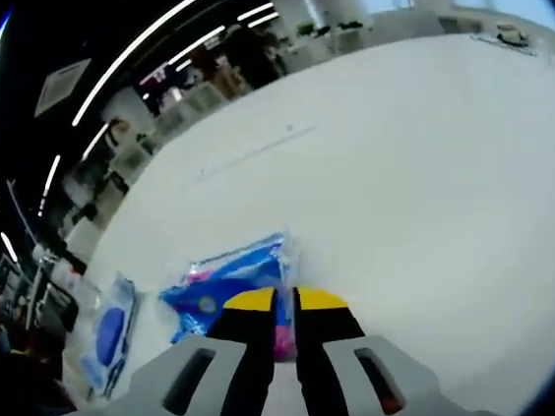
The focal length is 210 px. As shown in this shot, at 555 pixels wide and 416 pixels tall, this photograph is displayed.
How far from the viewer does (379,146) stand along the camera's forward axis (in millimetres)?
226

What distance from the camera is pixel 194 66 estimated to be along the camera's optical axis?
2466 millimetres

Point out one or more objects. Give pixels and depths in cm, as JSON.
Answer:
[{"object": "white table", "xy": [425, 180], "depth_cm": 16.4}, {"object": "small blue packet", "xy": [223, 284], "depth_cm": 15.0}]

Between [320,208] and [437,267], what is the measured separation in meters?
0.126

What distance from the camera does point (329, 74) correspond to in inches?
21.58

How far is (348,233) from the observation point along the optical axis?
0.565ft

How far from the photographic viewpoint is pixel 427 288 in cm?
10.9

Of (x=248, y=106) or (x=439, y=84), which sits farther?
(x=248, y=106)

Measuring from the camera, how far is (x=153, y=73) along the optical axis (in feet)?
8.164

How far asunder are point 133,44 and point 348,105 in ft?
15.443

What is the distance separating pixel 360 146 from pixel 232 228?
7.48 inches

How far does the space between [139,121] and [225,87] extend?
2.241m

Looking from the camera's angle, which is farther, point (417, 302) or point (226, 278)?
point (226, 278)

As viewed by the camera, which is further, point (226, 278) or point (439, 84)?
point (439, 84)

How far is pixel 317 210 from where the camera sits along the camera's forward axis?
0.207 meters

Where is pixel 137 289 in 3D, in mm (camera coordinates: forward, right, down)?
(251, -214, 130)

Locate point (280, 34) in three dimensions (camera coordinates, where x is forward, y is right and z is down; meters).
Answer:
(4.087, 0.097, -4.522)

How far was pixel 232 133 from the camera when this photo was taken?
512 millimetres
